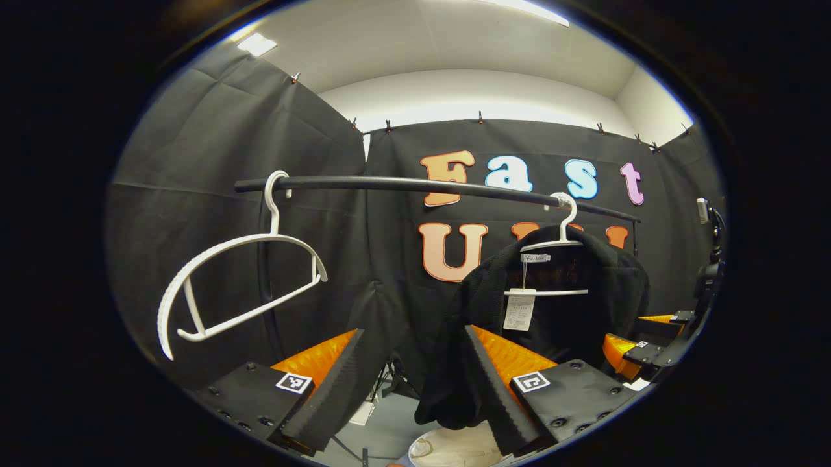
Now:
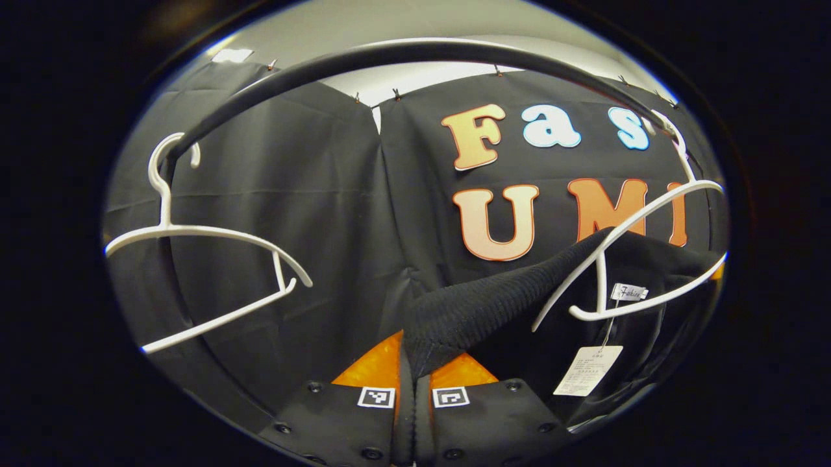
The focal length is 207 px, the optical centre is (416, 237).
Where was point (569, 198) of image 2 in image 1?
[511, 237]
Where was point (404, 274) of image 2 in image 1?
[371, 286]
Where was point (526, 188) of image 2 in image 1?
[478, 227]
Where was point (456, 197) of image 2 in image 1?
[421, 227]
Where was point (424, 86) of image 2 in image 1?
[414, 123]
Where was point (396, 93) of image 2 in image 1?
[388, 125]
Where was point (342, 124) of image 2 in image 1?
[338, 148]
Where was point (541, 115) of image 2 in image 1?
[504, 165]
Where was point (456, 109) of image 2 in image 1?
[435, 150]
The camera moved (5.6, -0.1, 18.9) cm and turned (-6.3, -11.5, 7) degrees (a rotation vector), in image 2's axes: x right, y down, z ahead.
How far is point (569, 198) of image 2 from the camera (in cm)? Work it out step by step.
Same point in image 1: (511, 237)
Lens distortion: too large to triangulate
Depth by eye: about 59.4 cm
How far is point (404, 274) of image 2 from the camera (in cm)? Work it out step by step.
Same point in image 1: (371, 286)
Lens distortion: too large to triangulate
Depth by eye: about 97.3 cm
